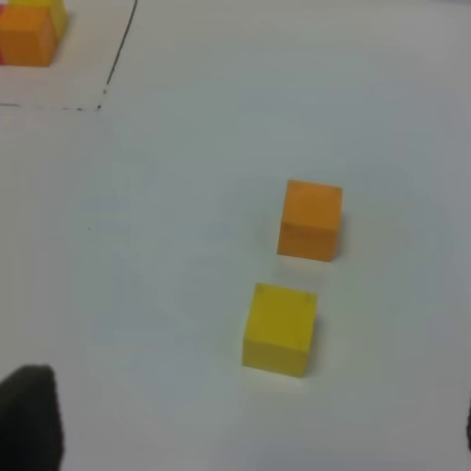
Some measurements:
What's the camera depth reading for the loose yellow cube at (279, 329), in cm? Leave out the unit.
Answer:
36.3
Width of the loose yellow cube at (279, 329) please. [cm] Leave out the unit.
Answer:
4.0
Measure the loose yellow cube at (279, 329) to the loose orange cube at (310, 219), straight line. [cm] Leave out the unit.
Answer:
9.0
